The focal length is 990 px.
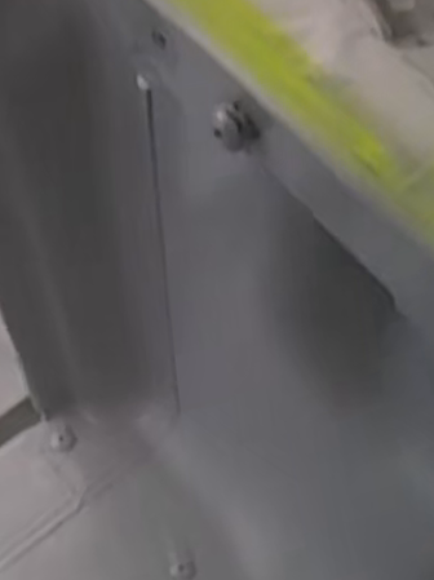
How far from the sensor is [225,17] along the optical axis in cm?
42.2

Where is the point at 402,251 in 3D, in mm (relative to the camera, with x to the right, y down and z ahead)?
(72, -15, 381)

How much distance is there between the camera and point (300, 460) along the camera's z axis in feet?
2.507

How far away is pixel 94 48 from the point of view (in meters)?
0.528

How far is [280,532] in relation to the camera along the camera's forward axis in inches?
30.10

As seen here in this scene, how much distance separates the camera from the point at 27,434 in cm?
84.3

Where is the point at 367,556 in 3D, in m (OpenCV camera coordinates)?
(0.113, 0.201, 0.731)

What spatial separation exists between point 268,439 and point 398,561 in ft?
0.455

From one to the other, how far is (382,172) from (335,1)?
91 millimetres

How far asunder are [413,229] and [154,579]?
495 millimetres

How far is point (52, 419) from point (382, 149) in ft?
1.739

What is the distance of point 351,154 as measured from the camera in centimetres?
38.3

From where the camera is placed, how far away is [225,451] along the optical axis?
790 mm

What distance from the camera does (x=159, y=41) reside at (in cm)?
44.3

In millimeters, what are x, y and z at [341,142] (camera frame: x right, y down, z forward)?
(49, -57, 386)

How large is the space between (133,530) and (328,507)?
16.3 centimetres

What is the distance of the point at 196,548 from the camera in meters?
0.783
